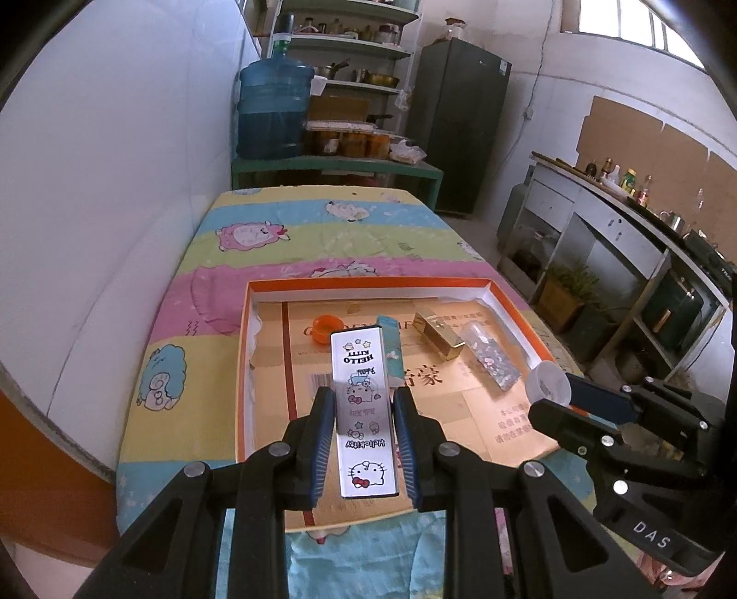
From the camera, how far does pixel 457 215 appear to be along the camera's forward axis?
2204 mm

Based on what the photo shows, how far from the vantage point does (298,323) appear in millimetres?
278

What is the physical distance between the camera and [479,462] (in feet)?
0.232

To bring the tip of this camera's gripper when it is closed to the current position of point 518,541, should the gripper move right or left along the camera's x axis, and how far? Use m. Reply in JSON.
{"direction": "right", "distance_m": 0.040}

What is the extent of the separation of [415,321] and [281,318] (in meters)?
0.140

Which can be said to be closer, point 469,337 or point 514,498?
point 514,498

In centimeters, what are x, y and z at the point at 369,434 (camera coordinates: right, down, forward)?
(0.2, 4.7, 11.1)

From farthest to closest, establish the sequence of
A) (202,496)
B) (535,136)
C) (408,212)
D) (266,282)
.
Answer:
(535,136)
(408,212)
(266,282)
(202,496)

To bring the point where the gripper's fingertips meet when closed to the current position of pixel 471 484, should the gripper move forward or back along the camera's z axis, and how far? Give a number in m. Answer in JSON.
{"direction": "back", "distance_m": 0.068}

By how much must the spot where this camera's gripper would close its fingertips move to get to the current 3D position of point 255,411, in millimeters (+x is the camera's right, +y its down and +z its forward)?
(-85, 35, 70)

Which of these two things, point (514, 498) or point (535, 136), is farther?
point (535, 136)

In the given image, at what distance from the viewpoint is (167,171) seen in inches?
11.18

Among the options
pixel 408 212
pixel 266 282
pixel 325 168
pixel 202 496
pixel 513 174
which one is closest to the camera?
pixel 202 496

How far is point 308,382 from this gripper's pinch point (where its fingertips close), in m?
0.109

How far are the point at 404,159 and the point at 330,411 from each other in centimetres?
110.2

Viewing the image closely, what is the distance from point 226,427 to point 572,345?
1.415 metres

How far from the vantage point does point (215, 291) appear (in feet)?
0.981

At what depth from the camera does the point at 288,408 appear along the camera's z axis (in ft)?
0.682

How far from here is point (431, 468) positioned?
7.3 cm

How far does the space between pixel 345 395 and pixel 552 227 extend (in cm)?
147.1

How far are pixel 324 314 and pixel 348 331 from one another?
162 mm

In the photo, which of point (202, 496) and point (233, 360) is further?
point (233, 360)

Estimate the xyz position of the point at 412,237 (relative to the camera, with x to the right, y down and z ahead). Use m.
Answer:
(0.084, -0.147, 0.478)

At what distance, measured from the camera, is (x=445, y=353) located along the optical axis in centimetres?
26.7

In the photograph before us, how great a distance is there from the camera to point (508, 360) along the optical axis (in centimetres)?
25.4

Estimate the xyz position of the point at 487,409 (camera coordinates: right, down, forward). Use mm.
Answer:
(111, 80, 232)

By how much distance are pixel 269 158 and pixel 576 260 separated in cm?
150.8
